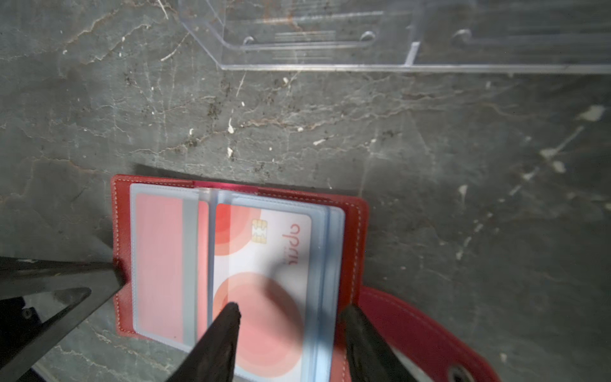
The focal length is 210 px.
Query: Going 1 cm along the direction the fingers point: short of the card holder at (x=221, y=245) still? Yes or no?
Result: yes
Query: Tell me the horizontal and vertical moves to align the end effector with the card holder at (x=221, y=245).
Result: 3.7 cm left and 1.0 cm up
